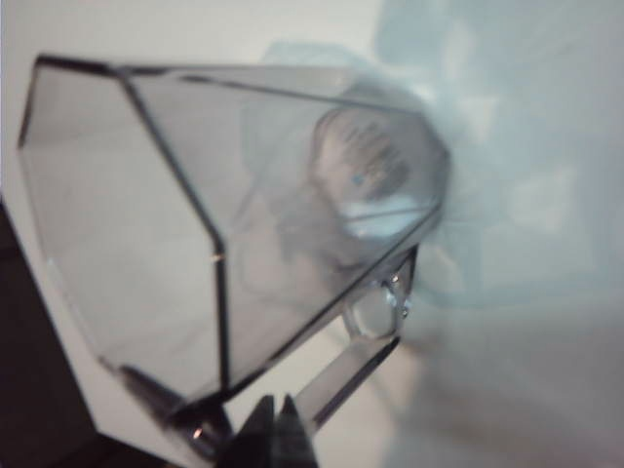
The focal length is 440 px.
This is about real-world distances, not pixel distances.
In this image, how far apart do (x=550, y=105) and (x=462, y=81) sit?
2.6 centimetres

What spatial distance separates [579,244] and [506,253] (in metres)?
0.02

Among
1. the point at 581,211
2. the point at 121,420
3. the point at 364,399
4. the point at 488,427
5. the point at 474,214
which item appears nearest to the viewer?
the point at 581,211

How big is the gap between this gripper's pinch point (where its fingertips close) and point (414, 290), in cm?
8.8

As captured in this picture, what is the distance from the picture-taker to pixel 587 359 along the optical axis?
0.443ft

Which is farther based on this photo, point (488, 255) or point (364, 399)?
point (364, 399)

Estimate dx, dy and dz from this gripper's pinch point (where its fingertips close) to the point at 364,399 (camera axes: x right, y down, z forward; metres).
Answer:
(0.029, 0.038, 0.109)

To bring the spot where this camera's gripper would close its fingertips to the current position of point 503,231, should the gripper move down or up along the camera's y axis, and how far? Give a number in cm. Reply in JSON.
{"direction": "up", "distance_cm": 3.9}

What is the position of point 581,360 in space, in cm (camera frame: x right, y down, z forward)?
(8.0, 3.8, 13.6)

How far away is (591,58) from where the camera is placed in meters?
0.11

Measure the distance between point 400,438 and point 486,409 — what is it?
0.05m

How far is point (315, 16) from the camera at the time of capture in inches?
6.36

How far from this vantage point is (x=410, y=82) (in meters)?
0.14

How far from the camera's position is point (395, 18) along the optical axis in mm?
143

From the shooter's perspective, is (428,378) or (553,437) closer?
(553,437)

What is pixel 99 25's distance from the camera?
0.26 meters

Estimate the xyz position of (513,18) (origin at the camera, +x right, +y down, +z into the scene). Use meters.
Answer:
(0.053, -0.059, 0.122)

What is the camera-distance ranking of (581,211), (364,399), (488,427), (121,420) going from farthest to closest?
1. (121,420)
2. (364,399)
3. (488,427)
4. (581,211)

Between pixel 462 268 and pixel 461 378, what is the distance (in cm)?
4.5

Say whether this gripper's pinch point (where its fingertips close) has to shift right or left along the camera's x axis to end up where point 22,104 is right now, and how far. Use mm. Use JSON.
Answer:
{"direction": "left", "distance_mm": 233}

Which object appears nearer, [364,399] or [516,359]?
[516,359]

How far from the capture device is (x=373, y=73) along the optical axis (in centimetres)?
15.3

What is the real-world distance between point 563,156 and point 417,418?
0.394 ft

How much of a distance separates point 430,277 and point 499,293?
25mm

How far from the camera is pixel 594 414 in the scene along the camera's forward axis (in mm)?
138

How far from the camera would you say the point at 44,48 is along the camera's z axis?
308 mm

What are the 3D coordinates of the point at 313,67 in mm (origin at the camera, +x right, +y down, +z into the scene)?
(-3, -64, 168)
